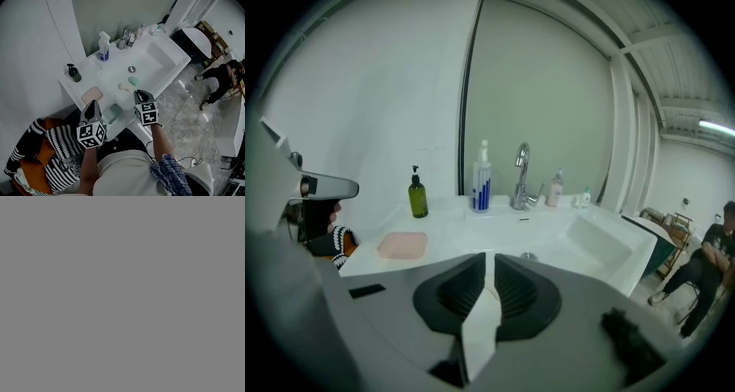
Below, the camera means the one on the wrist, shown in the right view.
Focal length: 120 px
distance from camera to the point at (391,161):
364 mm
the tap at (522,177) observed depth:
436 mm
camera range to the spray bottle at (482,183):
379 mm
range delta the point at (506,152) minus the point at (406,246):
408 mm
the point at (437,218) depth (from camera):
396 mm
estimated 3D distance, the tap at (522,177) to the spray bottle at (482,183):
161 mm
the point at (498,192) distance to camera:
699 mm
